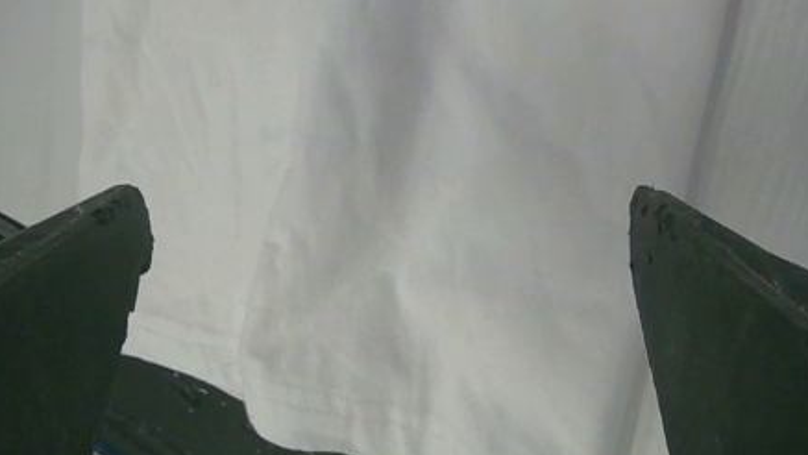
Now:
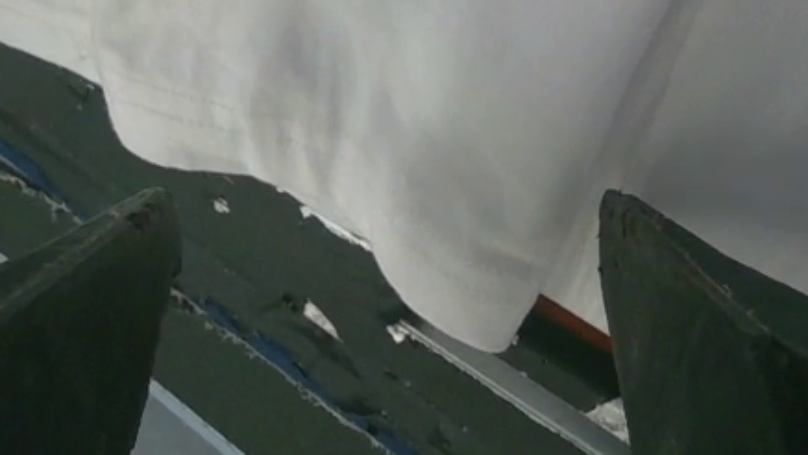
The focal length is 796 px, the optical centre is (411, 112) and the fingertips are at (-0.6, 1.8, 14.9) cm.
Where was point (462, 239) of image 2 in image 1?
out of view
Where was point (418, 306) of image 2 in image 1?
out of view
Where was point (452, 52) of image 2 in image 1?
[514, 345]
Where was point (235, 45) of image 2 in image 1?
[351, 349]
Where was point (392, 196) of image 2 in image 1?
out of view
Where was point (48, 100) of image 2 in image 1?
[160, 406]
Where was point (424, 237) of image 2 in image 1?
out of view
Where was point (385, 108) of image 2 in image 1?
[465, 390]
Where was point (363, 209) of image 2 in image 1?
out of view
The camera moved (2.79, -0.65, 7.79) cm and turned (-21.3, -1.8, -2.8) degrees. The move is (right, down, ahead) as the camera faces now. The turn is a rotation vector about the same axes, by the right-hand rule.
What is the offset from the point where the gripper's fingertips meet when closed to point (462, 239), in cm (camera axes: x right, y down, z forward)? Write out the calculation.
Same point in image 1: out of view, so can't triangulate
Depth ≈ 16.3 cm
Right of the camera = (x − centre x) × depth / focal length = (462 − 411) × 16.3 / 796 = 1.0 cm
Down from the camera = (y − centre y) × depth / focal length = (239 − 112) × 16.3 / 796 = 2.6 cm
Offset = (right, down, depth) − fingertips = (1.0, 2.6, 16.3) − (-0.6, 1.8, 14.9) = (1.6, 0.8, 1.4) cm
Would closing now pinch that exact spot? maybe
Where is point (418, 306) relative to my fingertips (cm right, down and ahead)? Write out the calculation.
Same point in image 1: out of view, so can't triangulate
Depth ≈ 17.1 cm
Right of the camera = (x − centre x) × depth / focal length = (418 − 411) × 17.1 / 796 = 0.2 cm
Down from the camera = (y − centre y) × depth / focal length = (306 − 112) × 17.1 / 796 = 4.2 cm
Offset = (right, down, depth) − fingertips = (0.2, 4.2, 17.1) − (-0.6, 1.8, 14.9) = (0.8, 2.4, 2.2) cm
Would closing now pinch that exact spot? no
